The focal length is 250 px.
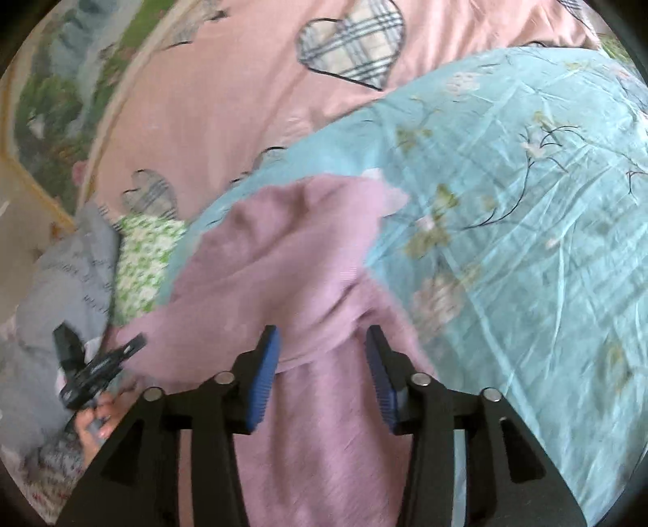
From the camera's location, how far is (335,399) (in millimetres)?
163

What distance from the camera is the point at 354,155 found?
0.33 meters

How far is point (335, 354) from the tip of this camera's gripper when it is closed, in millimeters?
66

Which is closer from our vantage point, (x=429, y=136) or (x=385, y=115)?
(x=429, y=136)

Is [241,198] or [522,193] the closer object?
[522,193]

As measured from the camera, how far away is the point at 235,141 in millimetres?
430

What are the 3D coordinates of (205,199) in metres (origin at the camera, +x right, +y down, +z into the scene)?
(-0.286, -0.175, 0.548)

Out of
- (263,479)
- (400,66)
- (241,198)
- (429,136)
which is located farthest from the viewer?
(241,198)

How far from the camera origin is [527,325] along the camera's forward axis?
12.3 centimetres

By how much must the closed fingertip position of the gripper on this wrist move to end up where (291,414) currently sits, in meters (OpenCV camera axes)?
(-0.024, 0.073, 0.039)

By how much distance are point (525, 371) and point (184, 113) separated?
0.60m

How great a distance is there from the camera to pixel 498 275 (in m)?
0.16

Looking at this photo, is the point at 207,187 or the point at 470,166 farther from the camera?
the point at 207,187

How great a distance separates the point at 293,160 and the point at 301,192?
142 mm

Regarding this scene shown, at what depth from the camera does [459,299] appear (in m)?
0.17

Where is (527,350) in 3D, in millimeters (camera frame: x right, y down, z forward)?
(132, 51, 115)

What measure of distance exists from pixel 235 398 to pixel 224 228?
39.6 cm

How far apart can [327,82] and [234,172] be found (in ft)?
0.89

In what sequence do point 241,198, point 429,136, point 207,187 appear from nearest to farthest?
point 429,136
point 241,198
point 207,187

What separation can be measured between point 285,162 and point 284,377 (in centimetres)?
35.3

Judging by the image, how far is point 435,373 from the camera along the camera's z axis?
0.16 meters

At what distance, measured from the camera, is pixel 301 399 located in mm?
172

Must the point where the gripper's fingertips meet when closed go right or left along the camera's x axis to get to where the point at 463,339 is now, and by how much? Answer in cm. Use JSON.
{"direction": "right", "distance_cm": 10.0}

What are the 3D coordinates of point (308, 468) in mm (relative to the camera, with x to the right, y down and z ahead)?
(-10, 136, 134)

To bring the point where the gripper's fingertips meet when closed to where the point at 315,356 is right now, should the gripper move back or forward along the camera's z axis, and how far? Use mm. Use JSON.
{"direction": "forward", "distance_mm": 58}

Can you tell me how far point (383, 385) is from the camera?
3.24 inches
